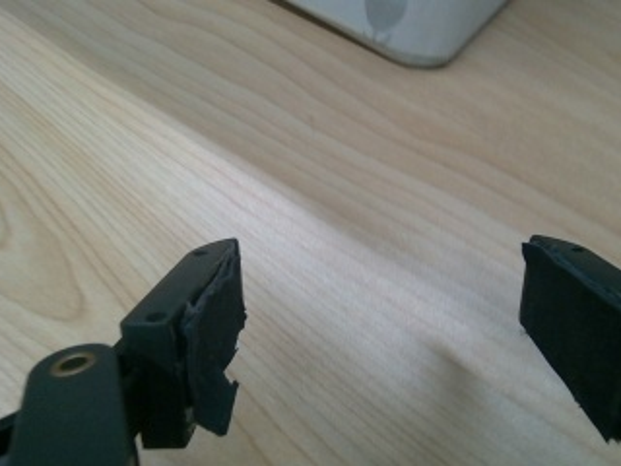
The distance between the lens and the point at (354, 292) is 13.3cm.
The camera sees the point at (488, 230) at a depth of 14.4cm.
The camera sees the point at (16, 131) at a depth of 16.6cm.
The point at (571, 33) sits 20.1cm from the camera.
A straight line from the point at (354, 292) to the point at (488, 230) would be 5.4cm long.
